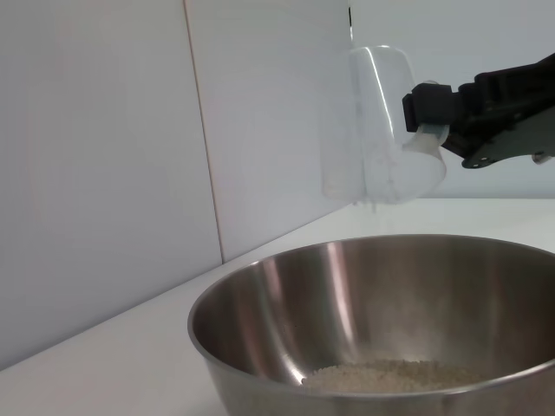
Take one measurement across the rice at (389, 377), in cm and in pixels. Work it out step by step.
True size ~ 11.6 cm
Edge pixels: (308, 377), (484, 377)
Size in pixels = 484 - 308 = 176 px
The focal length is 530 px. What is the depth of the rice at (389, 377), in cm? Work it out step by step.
Depth = focal length * true size / size in pixels = 530 * 11.6 / 176 = 34.9 cm
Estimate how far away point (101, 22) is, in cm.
54.7
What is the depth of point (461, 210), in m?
0.79
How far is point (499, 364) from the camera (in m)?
0.34
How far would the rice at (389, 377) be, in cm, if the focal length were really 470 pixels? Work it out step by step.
Depth = focal length * true size / size in pixels = 470 * 11.6 / 176 = 31.0 cm
